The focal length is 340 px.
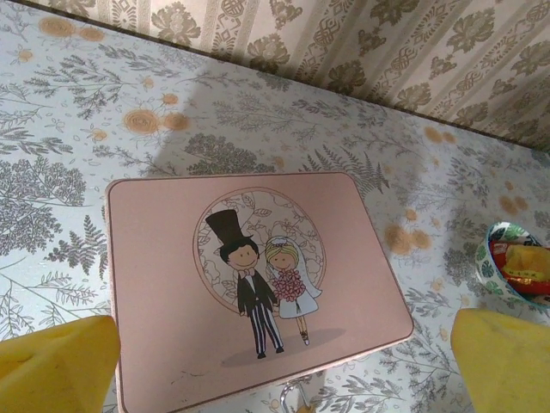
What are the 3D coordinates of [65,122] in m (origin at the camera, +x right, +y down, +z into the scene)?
(-0.240, -0.095, 0.374)

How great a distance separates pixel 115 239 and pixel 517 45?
2.119 feet

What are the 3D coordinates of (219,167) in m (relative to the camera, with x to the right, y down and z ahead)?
(-0.073, -0.049, 0.417)

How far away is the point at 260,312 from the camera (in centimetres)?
25.9

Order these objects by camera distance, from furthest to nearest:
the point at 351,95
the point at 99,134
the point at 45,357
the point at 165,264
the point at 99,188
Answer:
the point at 351,95 > the point at 99,134 > the point at 99,188 > the point at 165,264 > the point at 45,357

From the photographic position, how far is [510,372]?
0.071 meters

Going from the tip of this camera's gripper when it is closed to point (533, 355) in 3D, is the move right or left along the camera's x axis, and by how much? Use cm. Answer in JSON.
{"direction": "right", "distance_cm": 4.9}

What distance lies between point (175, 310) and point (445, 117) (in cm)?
64.0

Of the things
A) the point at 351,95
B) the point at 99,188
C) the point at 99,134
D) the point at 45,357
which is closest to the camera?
the point at 45,357

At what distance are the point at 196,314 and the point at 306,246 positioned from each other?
112 mm

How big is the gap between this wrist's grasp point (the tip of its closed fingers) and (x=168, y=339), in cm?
16.4

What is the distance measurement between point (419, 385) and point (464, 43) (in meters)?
0.502

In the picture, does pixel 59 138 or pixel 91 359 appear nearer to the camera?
pixel 91 359

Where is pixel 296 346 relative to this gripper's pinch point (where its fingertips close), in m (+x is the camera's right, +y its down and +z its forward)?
(0.013, 0.072, 0.162)

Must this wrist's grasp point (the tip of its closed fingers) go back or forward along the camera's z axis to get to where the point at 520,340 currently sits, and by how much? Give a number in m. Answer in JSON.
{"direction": "back", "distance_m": 0.023}

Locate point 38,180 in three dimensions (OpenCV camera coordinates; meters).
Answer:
(-0.241, -0.027, 0.333)

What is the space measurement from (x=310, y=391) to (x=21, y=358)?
0.306m

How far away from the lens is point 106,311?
29.8 centimetres

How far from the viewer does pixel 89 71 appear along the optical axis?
0.421 m

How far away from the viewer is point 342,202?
0.342 m

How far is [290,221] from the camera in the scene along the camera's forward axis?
30.9 cm

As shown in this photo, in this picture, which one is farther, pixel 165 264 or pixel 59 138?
pixel 59 138

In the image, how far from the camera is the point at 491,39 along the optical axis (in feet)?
1.706

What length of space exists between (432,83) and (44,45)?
23.38 inches

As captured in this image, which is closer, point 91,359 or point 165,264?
point 91,359

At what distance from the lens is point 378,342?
28.0cm

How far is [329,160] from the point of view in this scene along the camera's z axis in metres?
0.491
